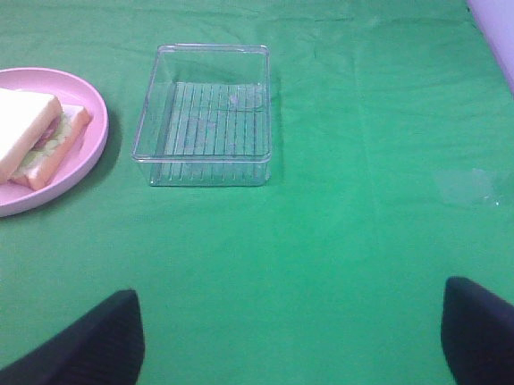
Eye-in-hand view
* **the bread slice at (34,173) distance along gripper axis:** 31.4 centimeters
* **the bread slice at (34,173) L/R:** left
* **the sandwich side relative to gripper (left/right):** left
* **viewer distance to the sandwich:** 45.0 centimeters
